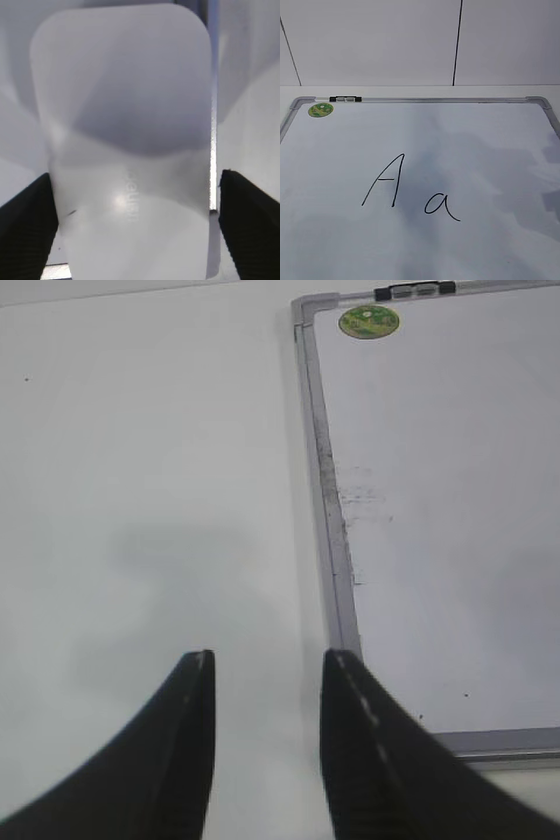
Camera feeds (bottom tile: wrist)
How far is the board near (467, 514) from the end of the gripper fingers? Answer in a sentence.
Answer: The separation between the fingertips and the board near (467, 514) measures 31.3 cm.
